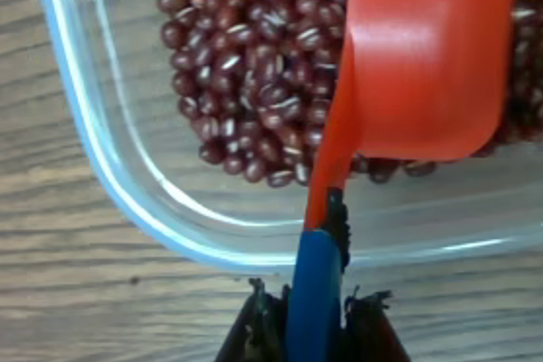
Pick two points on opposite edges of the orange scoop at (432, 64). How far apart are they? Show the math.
Physical size ≈ 3.4 cm
Edges: (342, 47), (505, 78)
Size in pixels = √((505 - 342)² + (78 - 47)²) = 166 px
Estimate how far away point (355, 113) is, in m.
0.12
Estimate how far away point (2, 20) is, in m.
0.22
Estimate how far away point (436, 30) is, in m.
0.12
